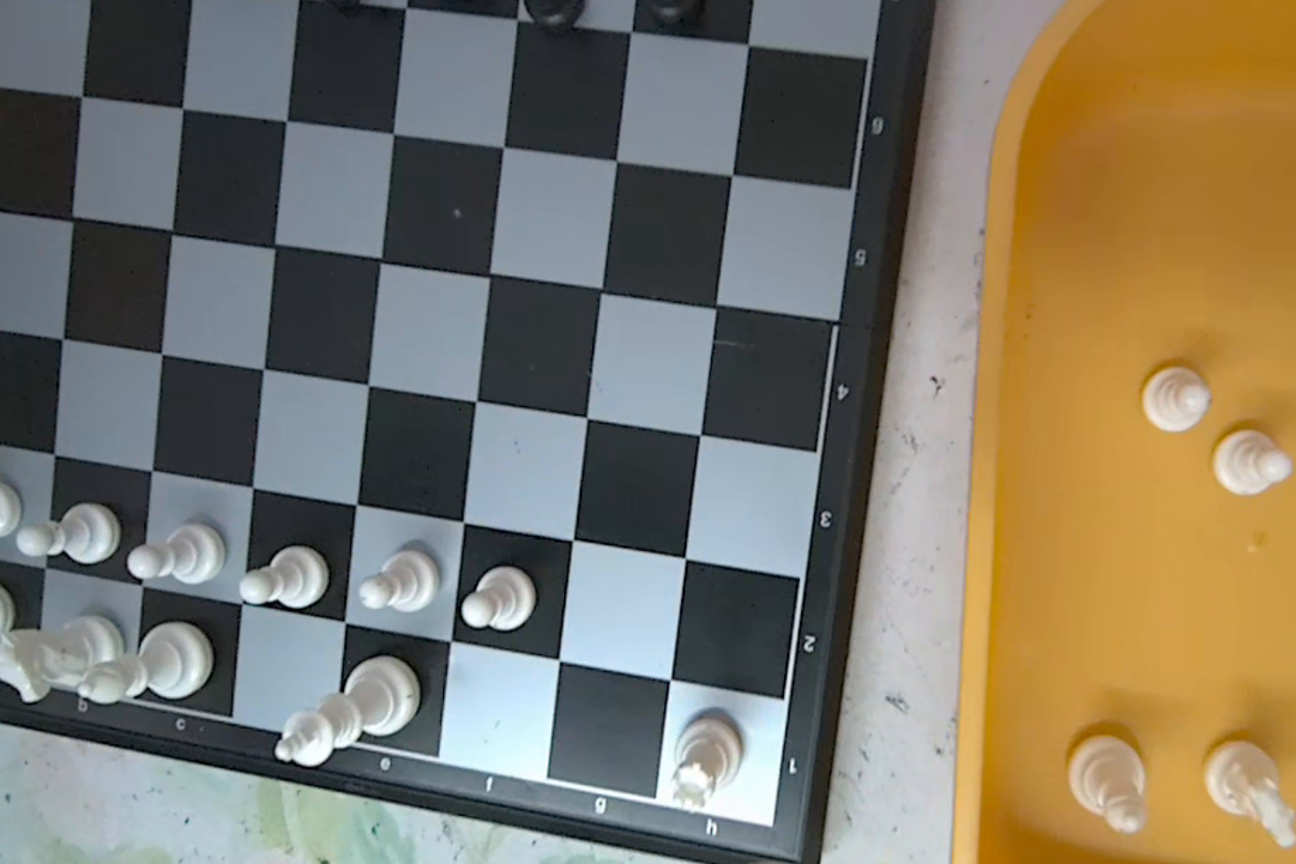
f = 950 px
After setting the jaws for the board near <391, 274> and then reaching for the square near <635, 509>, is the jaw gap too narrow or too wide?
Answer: too wide
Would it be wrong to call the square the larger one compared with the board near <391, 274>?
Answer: yes
